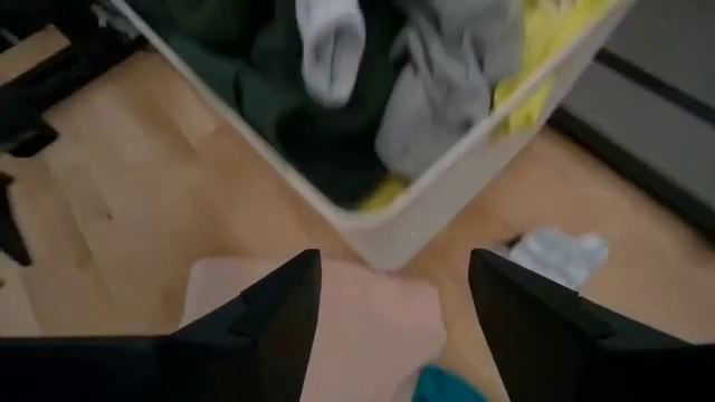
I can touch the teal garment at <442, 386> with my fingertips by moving 0.066 meters to the right, 0.220 meters down and 0.155 meters forward.
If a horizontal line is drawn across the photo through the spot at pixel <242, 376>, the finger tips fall above it.
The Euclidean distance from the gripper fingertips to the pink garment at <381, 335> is 0.284 meters.
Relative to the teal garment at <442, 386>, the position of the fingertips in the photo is higher.
